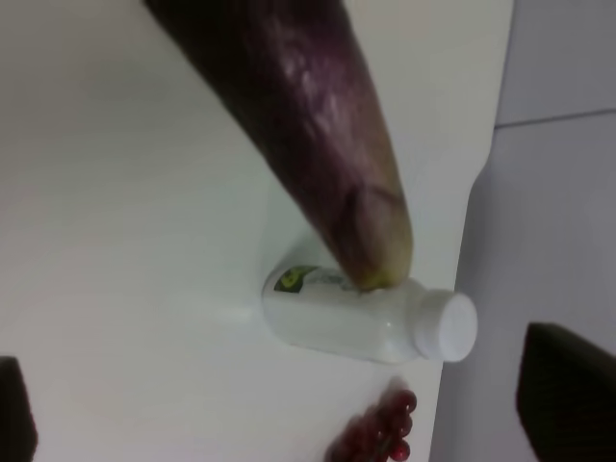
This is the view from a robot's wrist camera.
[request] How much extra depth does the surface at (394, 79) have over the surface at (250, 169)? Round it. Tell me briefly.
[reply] Estimated 4 in.
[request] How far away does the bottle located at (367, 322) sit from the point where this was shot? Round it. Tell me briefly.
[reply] 14 in or so.
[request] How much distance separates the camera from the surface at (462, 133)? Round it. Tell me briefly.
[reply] Its depth is about 24 in.
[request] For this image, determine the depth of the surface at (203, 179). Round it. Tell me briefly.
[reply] 15 in.
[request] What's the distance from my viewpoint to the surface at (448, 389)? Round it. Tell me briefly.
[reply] Approximately 23 in.
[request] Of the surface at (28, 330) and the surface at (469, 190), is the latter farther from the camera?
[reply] Yes
